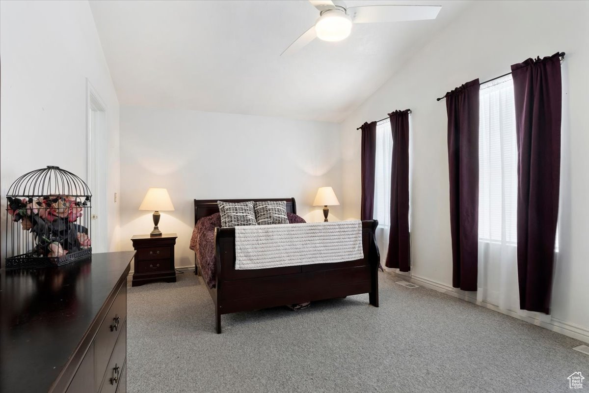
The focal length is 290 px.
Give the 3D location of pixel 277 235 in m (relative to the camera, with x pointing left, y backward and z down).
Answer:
(0.15, -2.47, 0.32)

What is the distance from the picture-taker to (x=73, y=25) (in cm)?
206

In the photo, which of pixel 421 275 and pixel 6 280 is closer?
pixel 6 280

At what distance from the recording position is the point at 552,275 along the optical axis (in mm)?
2289

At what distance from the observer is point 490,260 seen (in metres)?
2.81

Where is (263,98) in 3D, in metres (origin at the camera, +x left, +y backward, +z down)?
(0.46, -4.30, -1.42)

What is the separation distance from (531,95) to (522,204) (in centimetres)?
89

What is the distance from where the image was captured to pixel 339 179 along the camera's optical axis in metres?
5.31

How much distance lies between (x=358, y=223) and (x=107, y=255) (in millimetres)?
2025

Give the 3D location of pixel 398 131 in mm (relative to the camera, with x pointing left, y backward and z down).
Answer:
(-1352, -3816, -837)

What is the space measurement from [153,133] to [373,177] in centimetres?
325

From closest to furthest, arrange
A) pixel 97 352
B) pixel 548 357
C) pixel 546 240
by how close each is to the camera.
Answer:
pixel 97 352 < pixel 548 357 < pixel 546 240

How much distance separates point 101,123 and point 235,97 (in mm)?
1743

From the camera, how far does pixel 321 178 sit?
5188mm

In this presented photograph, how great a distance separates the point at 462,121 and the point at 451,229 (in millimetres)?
1109

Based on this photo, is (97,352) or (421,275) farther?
(421,275)

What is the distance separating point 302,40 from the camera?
235cm

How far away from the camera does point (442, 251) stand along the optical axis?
10.8ft

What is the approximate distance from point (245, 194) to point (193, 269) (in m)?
1.37

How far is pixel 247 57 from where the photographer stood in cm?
339

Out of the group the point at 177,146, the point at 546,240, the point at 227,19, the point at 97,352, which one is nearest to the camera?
the point at 97,352

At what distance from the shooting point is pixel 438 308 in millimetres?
2789

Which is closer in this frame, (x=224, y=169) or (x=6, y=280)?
(x=6, y=280)
